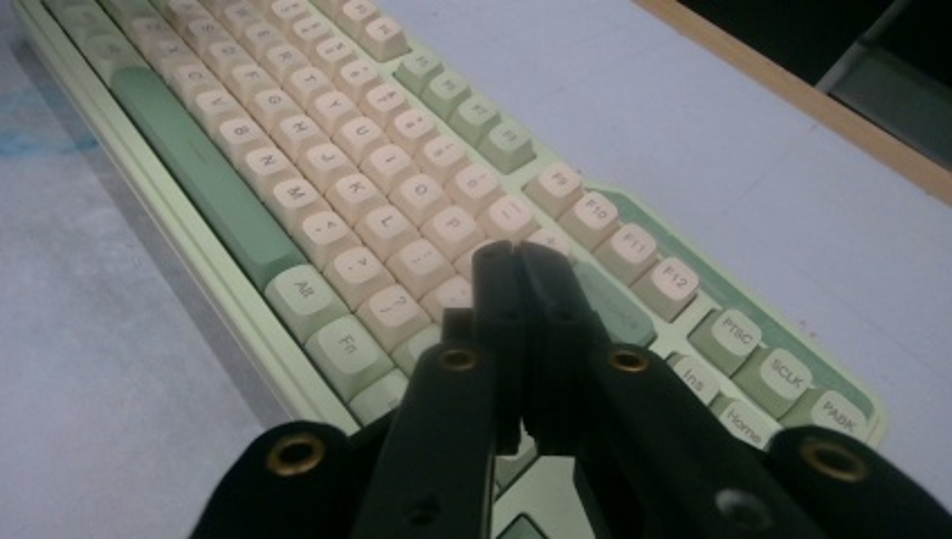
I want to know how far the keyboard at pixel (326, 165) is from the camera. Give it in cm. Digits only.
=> 18.1
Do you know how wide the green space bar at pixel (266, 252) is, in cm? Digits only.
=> 1.7
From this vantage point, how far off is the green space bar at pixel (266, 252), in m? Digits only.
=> 0.157
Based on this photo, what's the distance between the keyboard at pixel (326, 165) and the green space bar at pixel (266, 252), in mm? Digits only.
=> 43
